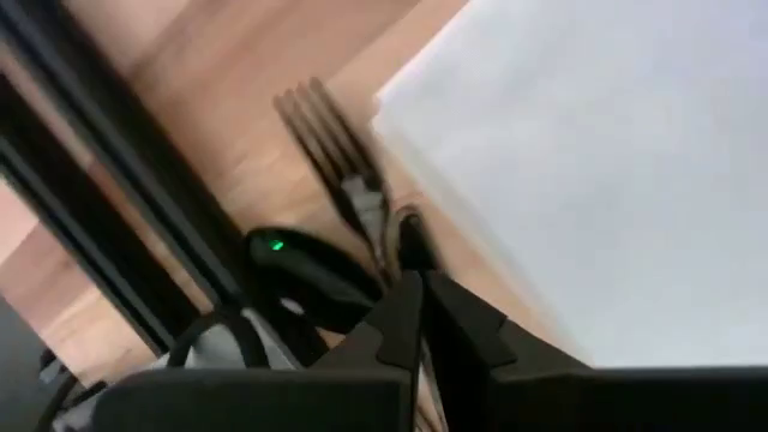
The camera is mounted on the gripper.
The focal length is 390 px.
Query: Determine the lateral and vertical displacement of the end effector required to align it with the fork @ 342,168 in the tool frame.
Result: Move 27 millimetres left and 24 millimetres up.
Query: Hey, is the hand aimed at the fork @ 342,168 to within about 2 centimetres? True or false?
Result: false
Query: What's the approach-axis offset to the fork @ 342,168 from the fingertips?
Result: Estimated 44 millimetres.
